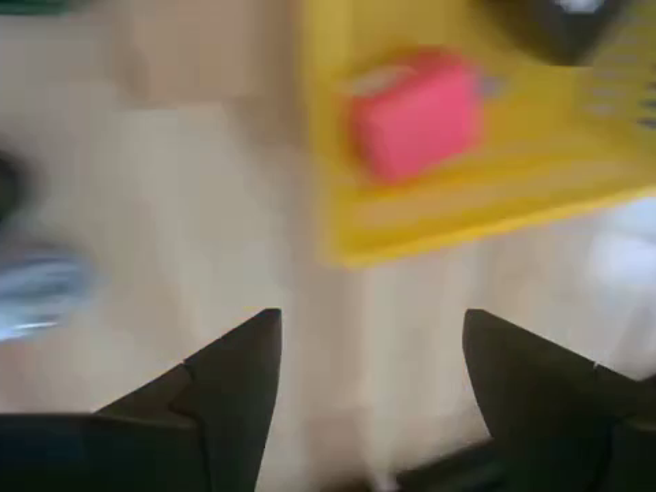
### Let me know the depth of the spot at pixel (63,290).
16.6cm

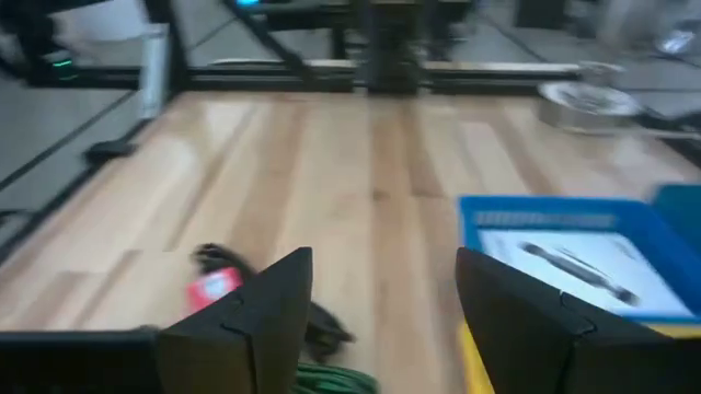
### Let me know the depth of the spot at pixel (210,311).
6.6cm

